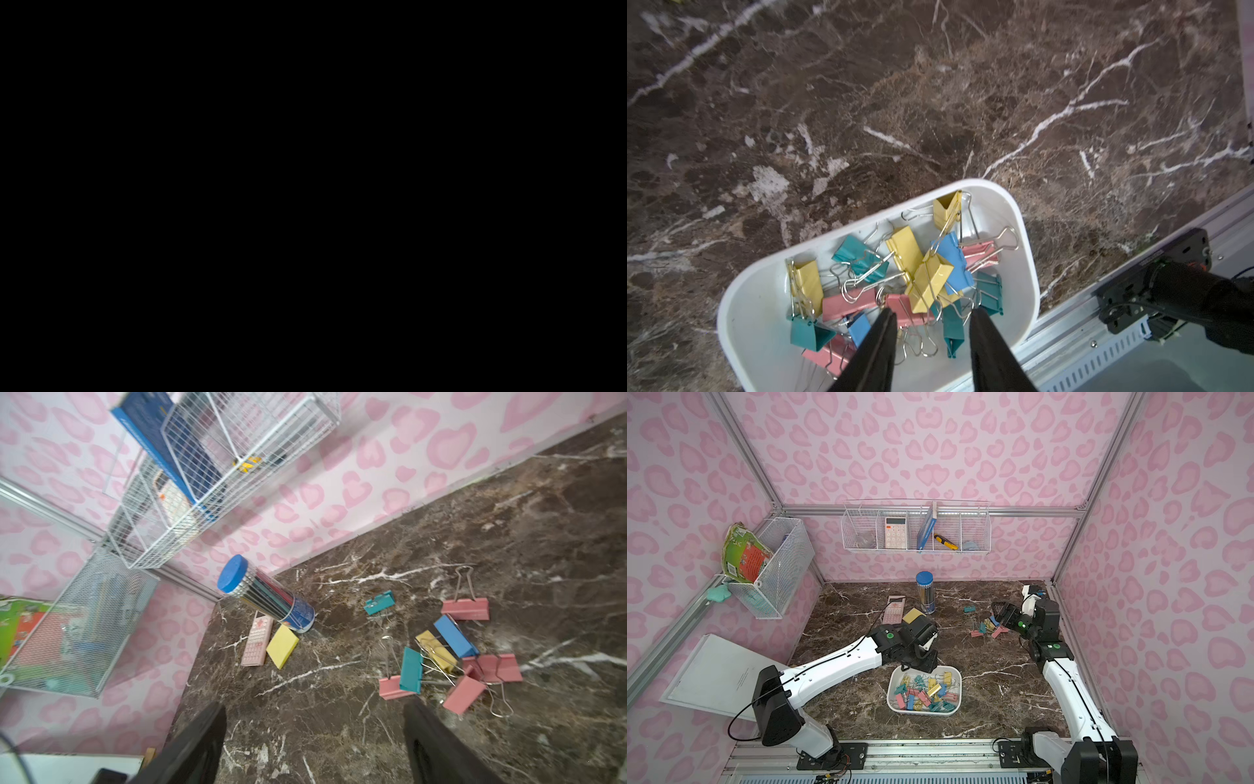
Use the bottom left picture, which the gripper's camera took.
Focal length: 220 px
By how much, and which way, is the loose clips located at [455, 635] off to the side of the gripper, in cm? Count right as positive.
18.1

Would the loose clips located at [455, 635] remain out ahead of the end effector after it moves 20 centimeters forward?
No

